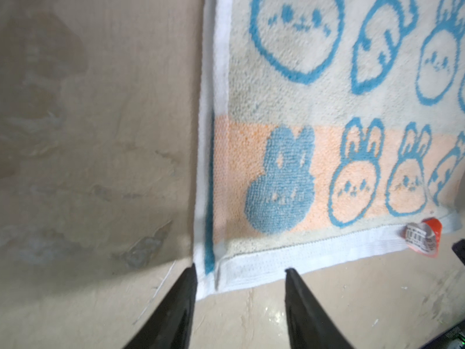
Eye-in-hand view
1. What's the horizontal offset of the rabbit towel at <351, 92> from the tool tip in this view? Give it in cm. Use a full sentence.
The arm's lateral step to align the jaws with the rabbit towel at <351, 92> is 6.3 centimeters to the right.
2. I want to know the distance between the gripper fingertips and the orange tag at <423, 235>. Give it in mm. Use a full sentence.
The orange tag at <423, 235> is located 156 millimeters from the end effector's fingertips.
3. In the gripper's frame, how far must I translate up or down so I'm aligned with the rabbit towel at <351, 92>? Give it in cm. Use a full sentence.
The TCP, moving up or down in the end effector's frame to center on the rabbit towel at <351, 92>, needs to go 7.4 centimeters up.
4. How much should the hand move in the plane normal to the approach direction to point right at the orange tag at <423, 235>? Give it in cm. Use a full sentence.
In gripper coordinates, pointing the fingers straight at the orange tag at <423, 235> calls for a shift of 14.5 centimeters to the right and 2.5 centimeters down.
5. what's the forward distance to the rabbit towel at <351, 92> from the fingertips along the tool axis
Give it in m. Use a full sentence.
Along where the gripper points, the separation between its tips and the rabbit towel at <351, 92> is 0.052 meters.
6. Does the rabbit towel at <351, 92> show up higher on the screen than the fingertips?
Yes.
